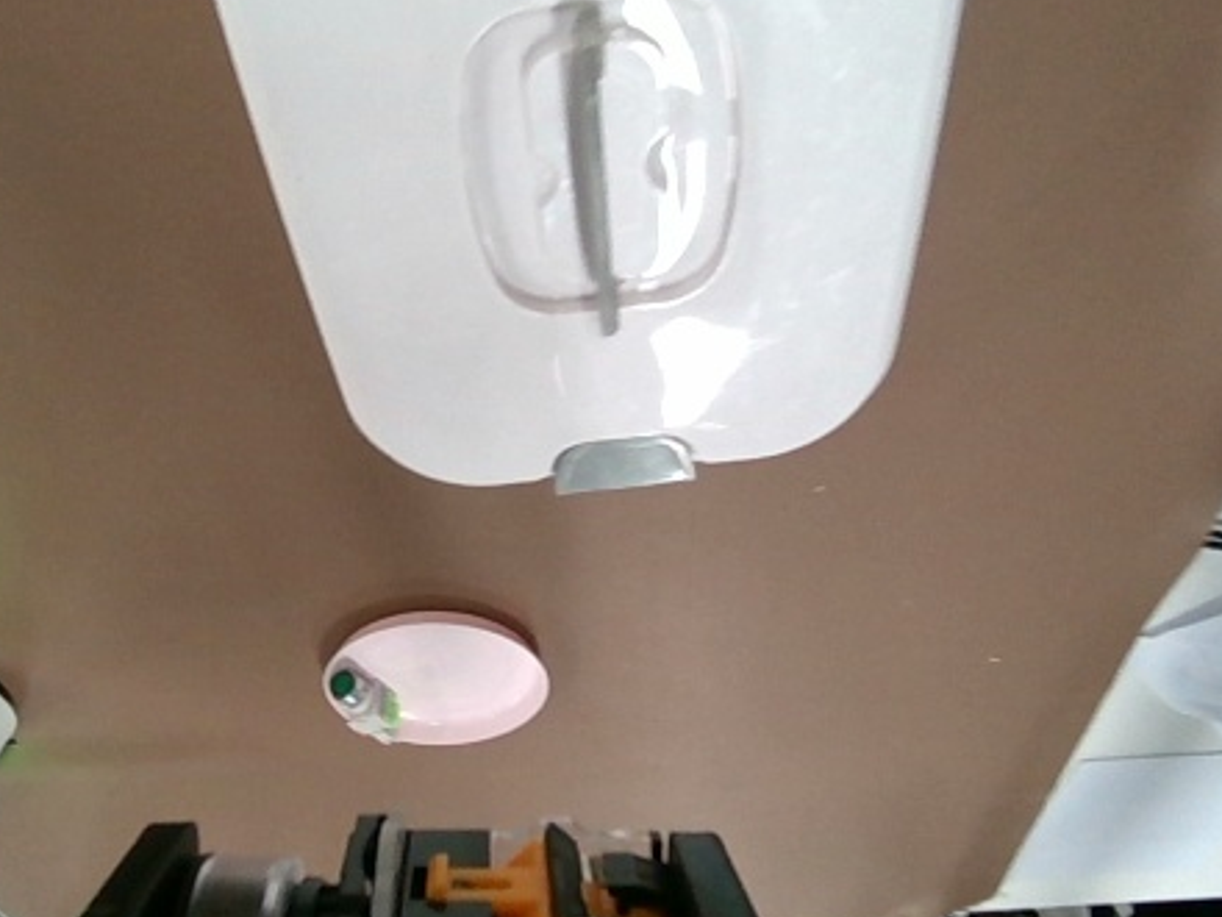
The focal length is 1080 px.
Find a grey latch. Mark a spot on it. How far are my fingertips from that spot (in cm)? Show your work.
Where the fingertips would meet: at (432, 908), depth ~ 16.4 cm
Grey latch: at (629, 471), depth ~ 49.5 cm
Ahead = object depth - fingertip depth = 49.5 - 16.4 = 33.1 cm
Right of the fingertips ~ 6.9 cm
Down from the fingertips ~ -7.6 cm
Distance = sqrt(ahead**2 + right**2 + down**2) = sqrt(33.1**2 + 6.9**2 + (-7.6)**2) = 34.7 cm
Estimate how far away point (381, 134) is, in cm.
37.5
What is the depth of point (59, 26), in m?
0.49
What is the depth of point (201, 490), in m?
0.73
